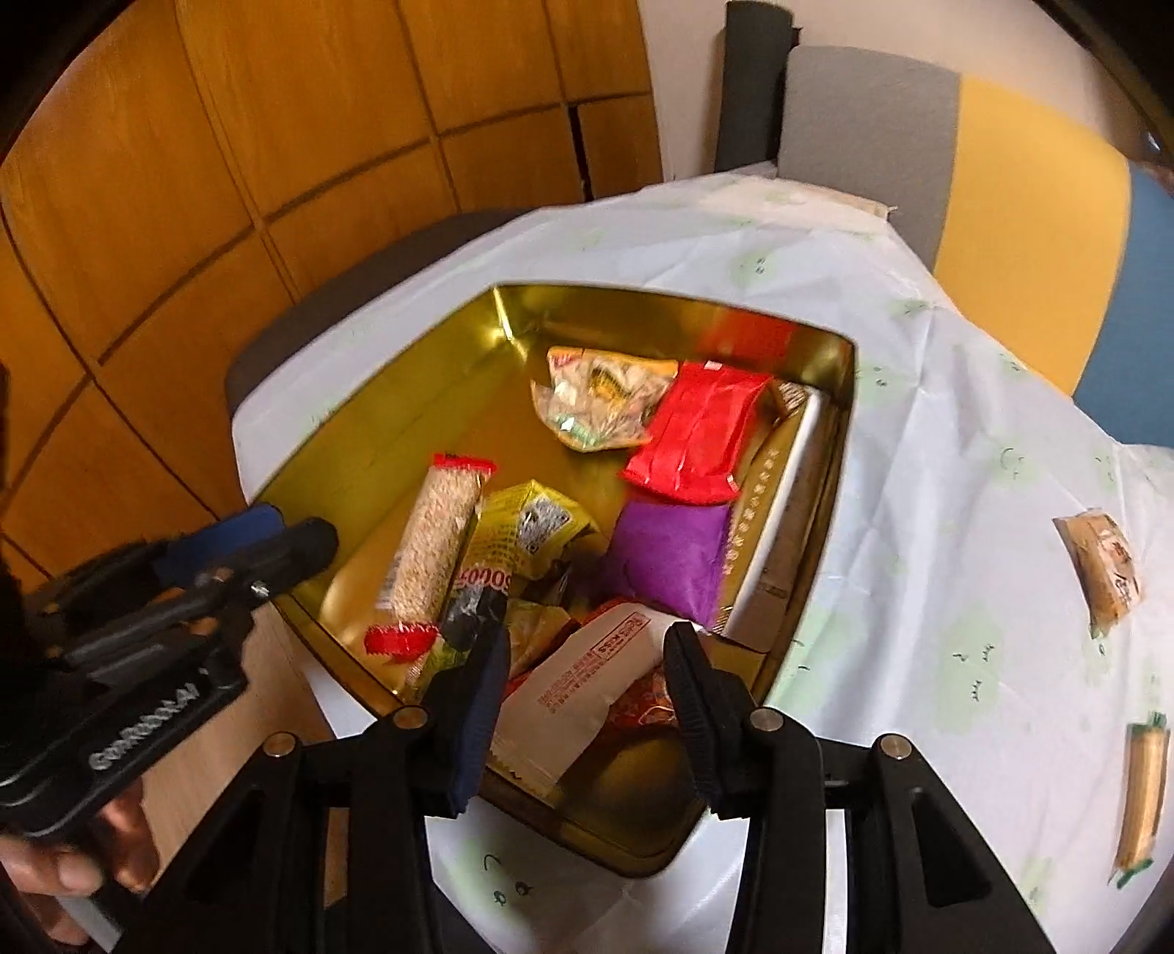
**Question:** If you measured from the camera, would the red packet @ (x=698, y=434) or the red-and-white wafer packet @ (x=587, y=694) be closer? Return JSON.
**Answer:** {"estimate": "red-and-white wafer packet"}

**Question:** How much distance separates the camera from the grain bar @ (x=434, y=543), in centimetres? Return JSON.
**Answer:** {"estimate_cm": 21}

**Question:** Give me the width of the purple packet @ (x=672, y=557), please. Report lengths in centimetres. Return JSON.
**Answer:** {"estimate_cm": 5}

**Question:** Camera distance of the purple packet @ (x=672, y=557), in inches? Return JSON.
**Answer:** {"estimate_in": 7}

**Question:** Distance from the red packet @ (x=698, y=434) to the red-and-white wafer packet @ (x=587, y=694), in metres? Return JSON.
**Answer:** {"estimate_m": 0.14}

